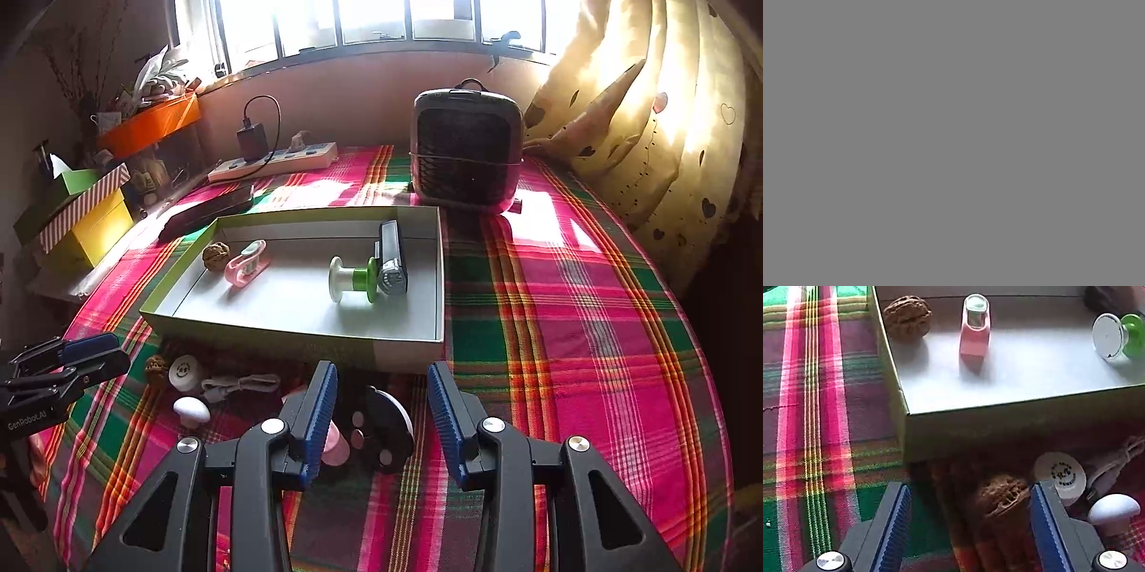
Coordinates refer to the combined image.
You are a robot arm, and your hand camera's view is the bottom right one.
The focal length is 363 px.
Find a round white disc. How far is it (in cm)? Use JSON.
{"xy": [1060, 471], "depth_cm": 16.4}
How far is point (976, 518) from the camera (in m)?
0.147
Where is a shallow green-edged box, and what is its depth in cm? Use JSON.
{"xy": [1016, 418], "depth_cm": 17.0}
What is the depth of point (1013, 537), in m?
0.157
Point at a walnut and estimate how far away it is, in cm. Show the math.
Location: (906, 317)
Edge pixels: (882, 319), (931, 319)
Span in pixels = 931 - 882 = 49 px
True span ≈ 3.0 cm
Distance = focal length * true span / span in pixels = 363 * 3.0 / 49 = 22.2 cm
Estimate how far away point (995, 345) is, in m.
0.247
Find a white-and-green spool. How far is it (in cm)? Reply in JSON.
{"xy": [1116, 336], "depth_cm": 24.3}
